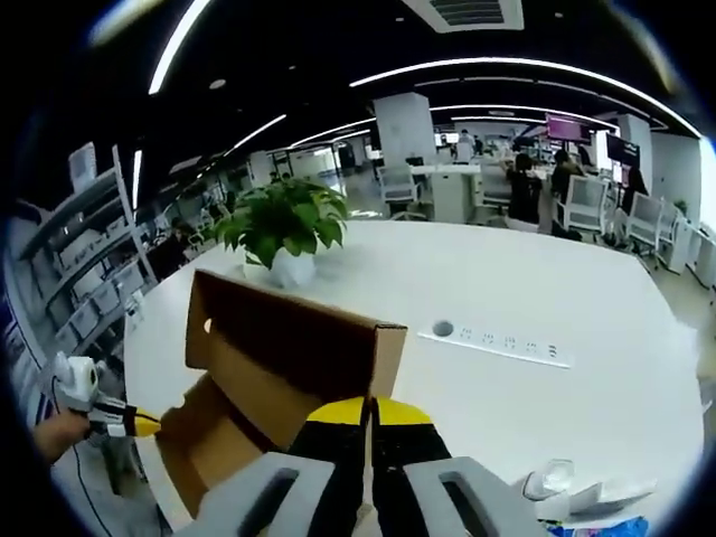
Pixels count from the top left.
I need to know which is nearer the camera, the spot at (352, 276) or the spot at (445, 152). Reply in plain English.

The spot at (352, 276) is closer.

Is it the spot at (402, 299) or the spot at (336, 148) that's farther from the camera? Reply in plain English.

The spot at (336, 148) is farther.

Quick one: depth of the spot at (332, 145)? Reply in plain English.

Maybe 5.00 metres.

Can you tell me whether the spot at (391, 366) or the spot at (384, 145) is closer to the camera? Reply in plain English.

Should be the spot at (391, 366).

